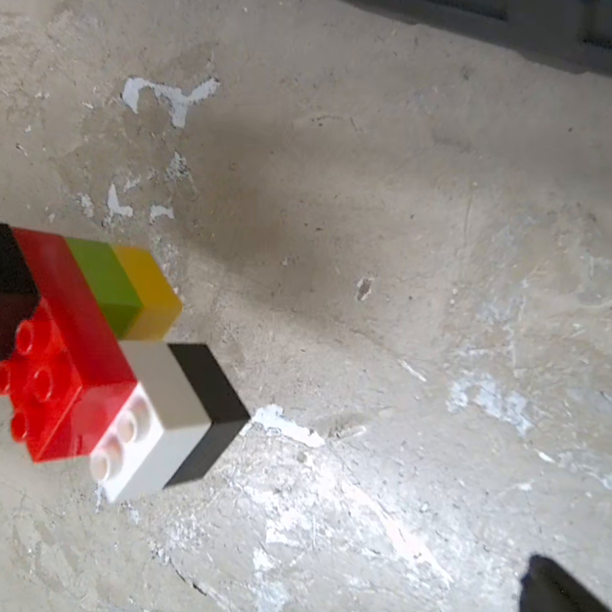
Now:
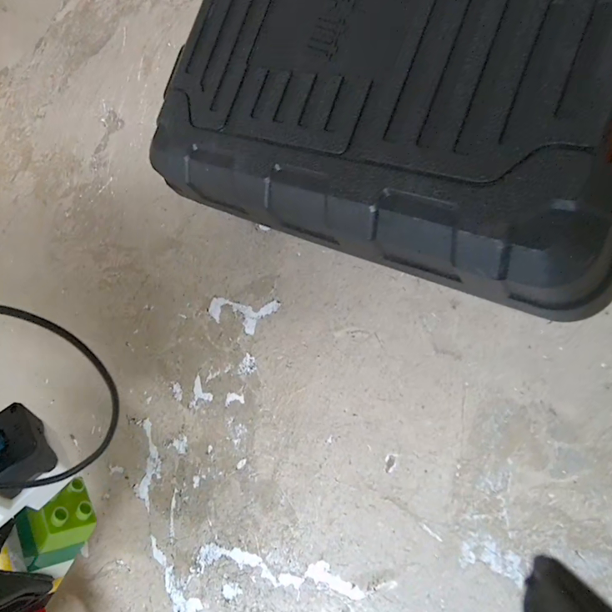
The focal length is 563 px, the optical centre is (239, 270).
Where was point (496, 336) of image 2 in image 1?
[523, 116]
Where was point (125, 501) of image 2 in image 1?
hidden
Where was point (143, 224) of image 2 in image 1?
out of view
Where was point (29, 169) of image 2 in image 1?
out of view
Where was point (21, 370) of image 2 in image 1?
out of view
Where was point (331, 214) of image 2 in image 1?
out of view
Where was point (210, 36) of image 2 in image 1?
out of view
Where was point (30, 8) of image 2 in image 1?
out of view
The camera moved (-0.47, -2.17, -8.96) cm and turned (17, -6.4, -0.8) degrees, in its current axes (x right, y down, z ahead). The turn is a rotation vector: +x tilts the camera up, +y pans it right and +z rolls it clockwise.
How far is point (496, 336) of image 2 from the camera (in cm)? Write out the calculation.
Same point in image 1: (523, 116)
Lens distortion: small, but non-square pixels can throw off triangulation
Depth ≈ 28.9 cm
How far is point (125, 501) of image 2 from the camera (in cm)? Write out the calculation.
Same point in image 1: hidden, so can't triangulate
Depth ≈ 41.5 cm
